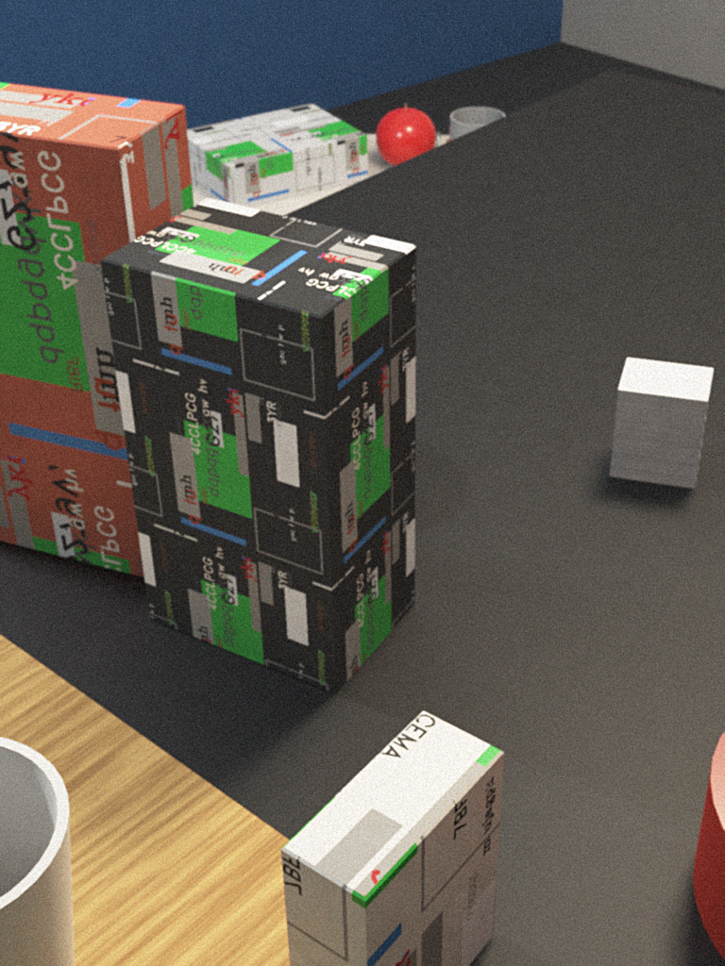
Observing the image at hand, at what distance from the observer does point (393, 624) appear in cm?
57.4

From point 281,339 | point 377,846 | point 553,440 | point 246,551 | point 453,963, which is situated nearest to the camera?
point 377,846

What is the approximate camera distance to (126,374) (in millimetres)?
512

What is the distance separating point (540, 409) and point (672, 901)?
32.1 cm

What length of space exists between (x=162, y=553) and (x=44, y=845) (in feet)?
0.574

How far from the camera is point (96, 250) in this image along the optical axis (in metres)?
0.518

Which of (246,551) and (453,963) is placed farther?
(246,551)

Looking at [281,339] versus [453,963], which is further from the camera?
[281,339]

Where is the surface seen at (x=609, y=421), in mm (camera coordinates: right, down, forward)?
(130, -33, 711)

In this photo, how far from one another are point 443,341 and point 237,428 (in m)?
0.313

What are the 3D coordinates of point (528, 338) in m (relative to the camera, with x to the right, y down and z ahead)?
(0.097, -0.085, 0.789)

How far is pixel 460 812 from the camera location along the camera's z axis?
15.21 inches

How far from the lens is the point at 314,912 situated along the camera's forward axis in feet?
1.227

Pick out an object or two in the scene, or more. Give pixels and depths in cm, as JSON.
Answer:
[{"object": "box", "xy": [270, 432], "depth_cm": 48.7}]

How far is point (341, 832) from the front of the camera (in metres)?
0.373

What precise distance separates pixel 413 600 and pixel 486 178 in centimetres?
49.7

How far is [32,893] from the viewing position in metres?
0.353

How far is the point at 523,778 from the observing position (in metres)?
0.504
